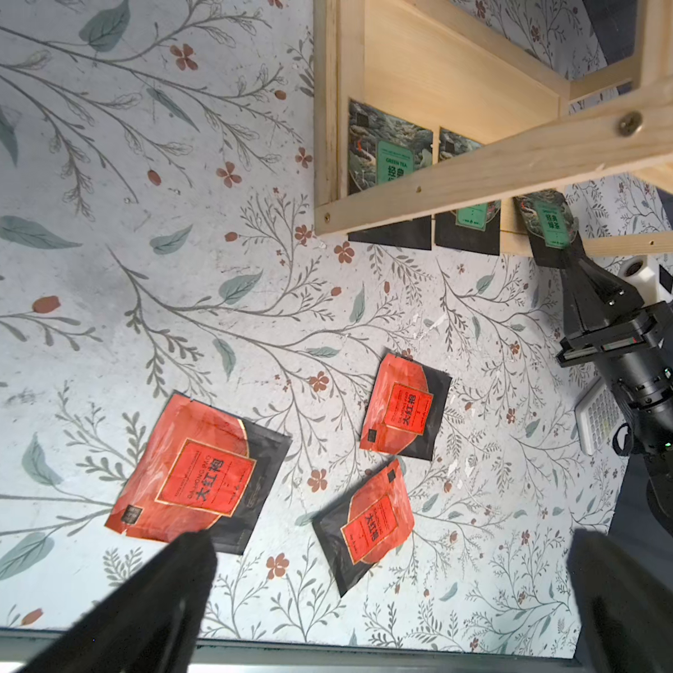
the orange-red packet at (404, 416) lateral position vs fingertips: Right by 1.6 centimetres
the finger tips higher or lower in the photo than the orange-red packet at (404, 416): Lower
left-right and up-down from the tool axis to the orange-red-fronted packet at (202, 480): Left by 11.8 centimetres and down by 9.9 centimetres
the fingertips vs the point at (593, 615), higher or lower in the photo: Higher
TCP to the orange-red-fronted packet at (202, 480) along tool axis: 11.5 centimetres
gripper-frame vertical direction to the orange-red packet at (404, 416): Down
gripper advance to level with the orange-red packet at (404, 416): 20.9 centimetres
